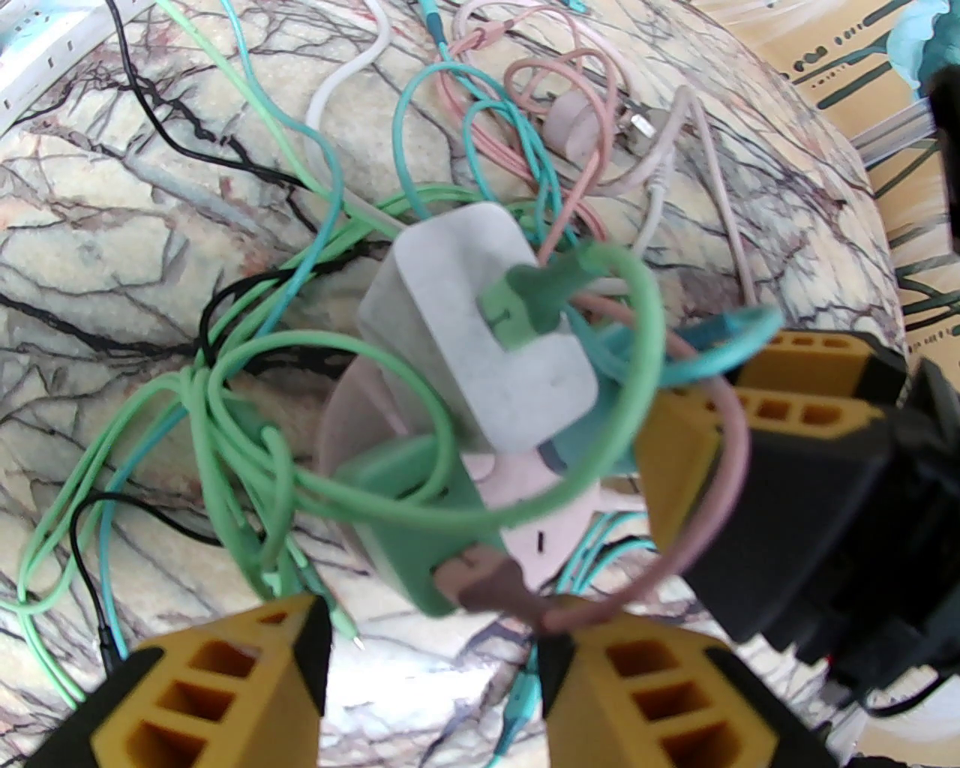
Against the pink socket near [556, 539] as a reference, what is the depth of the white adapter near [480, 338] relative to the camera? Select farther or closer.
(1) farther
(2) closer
(2)
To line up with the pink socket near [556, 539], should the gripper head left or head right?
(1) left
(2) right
(2)
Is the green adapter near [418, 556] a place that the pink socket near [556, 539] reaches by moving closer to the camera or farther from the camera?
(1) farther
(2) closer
(2)
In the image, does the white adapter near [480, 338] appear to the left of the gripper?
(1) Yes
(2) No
(2)
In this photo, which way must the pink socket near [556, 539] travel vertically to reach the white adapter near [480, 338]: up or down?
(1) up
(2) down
(1)
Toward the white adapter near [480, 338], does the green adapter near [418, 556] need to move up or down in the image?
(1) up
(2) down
(1)
